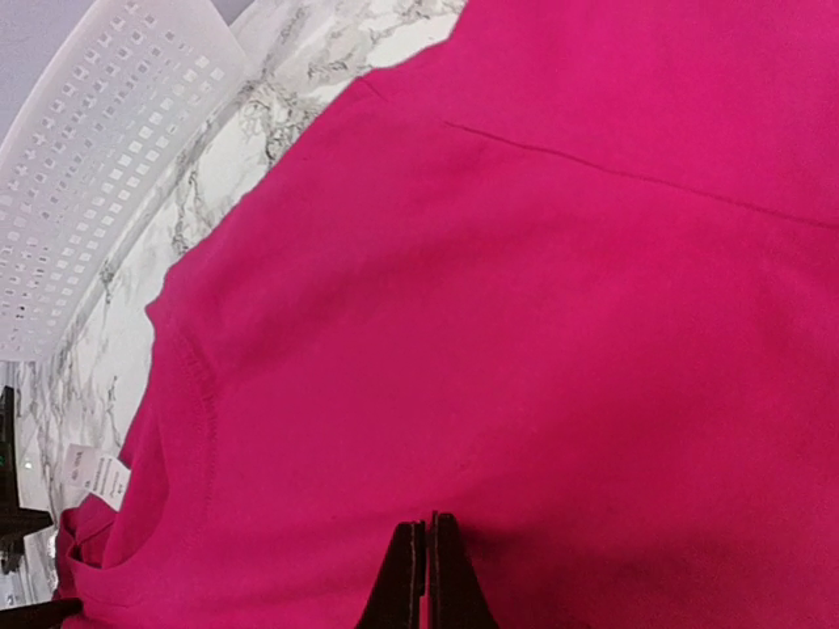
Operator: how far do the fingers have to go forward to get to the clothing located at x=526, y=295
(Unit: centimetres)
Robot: About 4.1 cm along the axis.
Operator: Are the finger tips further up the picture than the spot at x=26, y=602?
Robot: Yes.
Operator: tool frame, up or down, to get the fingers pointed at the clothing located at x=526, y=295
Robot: It's up.
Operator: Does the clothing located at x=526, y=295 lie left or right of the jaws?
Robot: Easy: right.
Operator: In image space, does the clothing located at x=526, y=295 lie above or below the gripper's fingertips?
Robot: The clothing located at x=526, y=295 appears above the gripper's fingertips in the image.
